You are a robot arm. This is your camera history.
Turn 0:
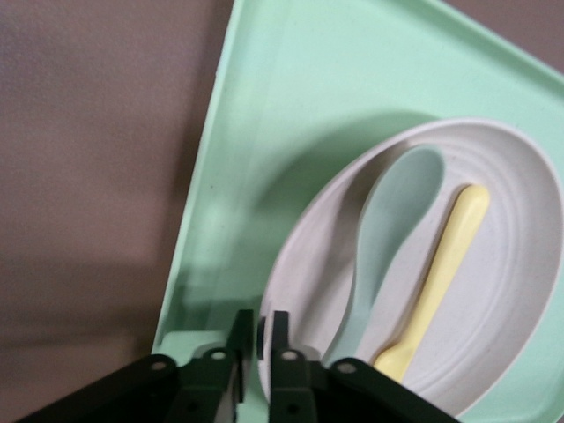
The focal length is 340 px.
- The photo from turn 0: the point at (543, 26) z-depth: 18.6 centimetres
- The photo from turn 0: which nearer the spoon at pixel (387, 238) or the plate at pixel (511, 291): the spoon
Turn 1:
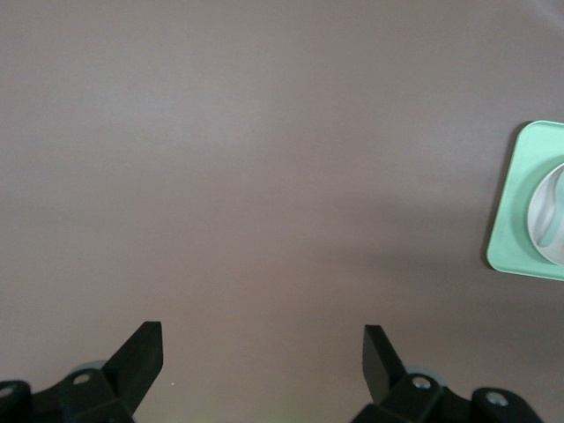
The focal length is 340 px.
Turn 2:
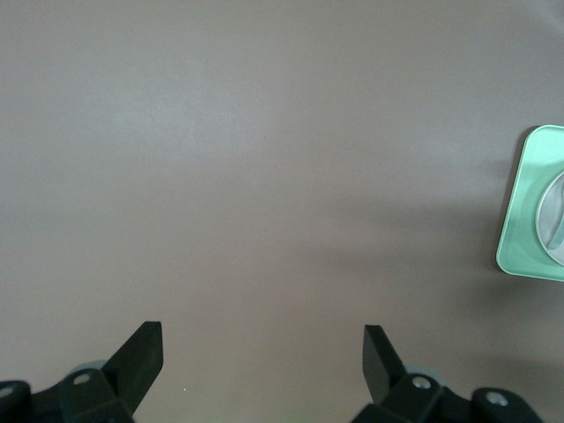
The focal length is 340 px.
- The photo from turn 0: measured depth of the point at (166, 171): 14.0 centimetres
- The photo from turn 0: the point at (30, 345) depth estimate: 14.1 centimetres
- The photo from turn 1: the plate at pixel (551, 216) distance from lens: 57.8 centimetres
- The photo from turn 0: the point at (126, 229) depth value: 14.1 centimetres
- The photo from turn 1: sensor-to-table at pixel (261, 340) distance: 64.4 centimetres
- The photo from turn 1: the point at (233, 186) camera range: 59.5 centimetres
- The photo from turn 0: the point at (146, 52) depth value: 12.5 centimetres
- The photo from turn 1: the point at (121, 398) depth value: 11.6 centimetres
